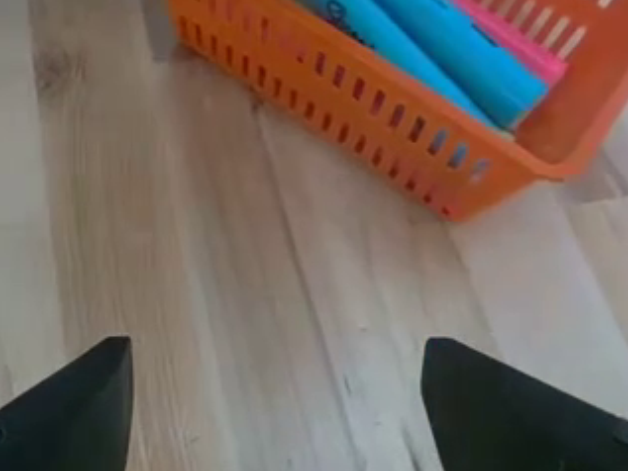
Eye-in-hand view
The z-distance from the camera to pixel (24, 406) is 2.9 inches.
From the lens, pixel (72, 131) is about 8.5 inches away.
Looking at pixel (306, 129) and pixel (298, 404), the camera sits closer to pixel (298, 404).
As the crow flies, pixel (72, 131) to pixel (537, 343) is 6.7 inches.
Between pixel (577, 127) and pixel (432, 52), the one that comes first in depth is pixel (577, 127).
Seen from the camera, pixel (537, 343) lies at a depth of 8.4 inches.
